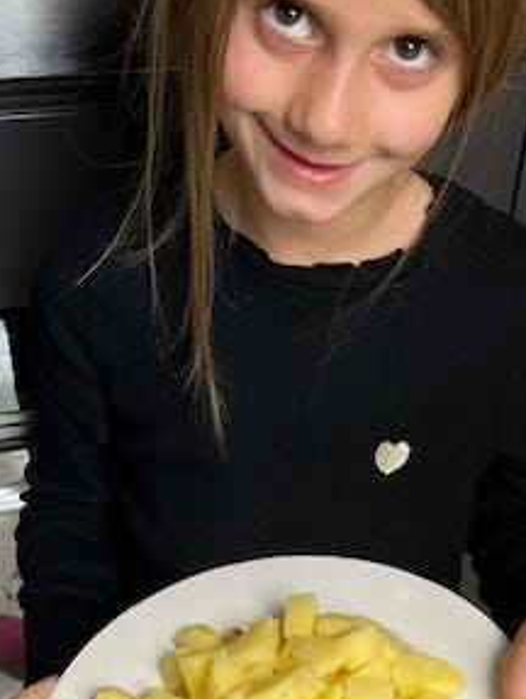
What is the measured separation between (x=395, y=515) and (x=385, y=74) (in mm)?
358

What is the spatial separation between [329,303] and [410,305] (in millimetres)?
58

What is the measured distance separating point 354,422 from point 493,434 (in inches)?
4.5

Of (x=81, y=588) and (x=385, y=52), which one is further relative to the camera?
(x=81, y=588)

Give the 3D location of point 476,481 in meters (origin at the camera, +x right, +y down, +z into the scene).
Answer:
(0.16, 0.10, 0.95)

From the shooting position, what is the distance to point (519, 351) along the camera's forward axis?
2.93 feet

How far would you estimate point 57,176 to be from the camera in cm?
91

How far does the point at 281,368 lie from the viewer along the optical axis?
86cm

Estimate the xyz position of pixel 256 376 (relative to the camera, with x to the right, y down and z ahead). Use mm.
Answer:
(-4, 18, 860)

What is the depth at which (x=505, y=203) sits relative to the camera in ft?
3.39

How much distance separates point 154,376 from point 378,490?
18 centimetres

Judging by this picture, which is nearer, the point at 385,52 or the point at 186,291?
the point at 385,52

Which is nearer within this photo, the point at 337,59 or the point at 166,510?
the point at 337,59

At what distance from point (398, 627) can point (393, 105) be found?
0.34 metres

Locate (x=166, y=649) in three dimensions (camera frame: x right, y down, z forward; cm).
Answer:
(-6, 19, 81)

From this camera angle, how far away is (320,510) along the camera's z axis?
92 cm

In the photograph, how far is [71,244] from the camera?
2.80ft

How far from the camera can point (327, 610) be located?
32.8 inches

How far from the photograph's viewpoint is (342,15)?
0.67 meters

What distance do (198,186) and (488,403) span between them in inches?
10.5

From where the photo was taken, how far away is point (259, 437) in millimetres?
879
